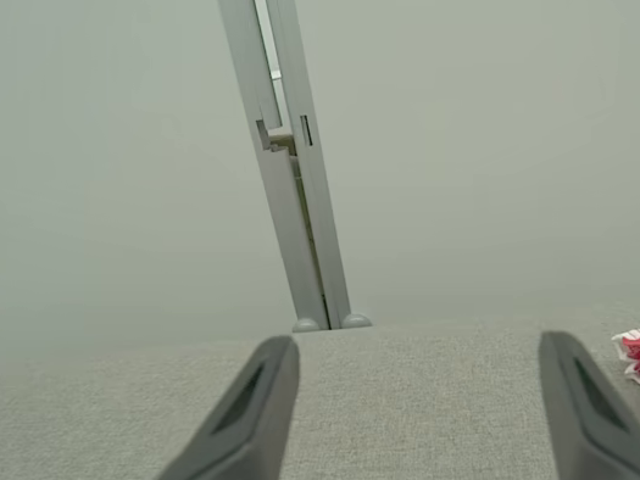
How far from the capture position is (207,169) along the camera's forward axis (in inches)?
30.52

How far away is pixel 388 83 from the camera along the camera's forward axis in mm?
697

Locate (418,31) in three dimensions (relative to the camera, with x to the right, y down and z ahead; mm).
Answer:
(109, -226, 672)

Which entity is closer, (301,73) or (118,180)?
(301,73)

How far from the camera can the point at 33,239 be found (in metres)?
0.857

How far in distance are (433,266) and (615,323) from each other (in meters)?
0.346

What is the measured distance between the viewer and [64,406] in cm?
44.3

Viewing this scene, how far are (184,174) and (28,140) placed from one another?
0.201 meters

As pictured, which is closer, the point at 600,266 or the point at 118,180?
the point at 600,266

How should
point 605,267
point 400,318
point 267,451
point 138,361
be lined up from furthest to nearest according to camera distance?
1. point 400,318
2. point 605,267
3. point 138,361
4. point 267,451

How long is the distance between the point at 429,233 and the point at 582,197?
0.611 ft

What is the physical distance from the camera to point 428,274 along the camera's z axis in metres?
0.762

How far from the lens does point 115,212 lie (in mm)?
819

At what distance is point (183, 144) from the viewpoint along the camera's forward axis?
30.33 inches

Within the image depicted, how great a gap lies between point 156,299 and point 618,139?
623mm

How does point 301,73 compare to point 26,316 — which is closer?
point 301,73

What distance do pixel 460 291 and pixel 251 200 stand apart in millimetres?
288

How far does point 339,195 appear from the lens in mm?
753

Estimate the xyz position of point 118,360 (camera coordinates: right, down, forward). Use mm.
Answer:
(-167, 101, 517)

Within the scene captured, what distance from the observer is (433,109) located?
694 millimetres

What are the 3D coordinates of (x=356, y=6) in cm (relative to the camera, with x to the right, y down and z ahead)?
(4.2, -25.1, 67.7)

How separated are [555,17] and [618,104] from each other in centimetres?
11.8

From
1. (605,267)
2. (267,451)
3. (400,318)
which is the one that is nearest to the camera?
(267,451)
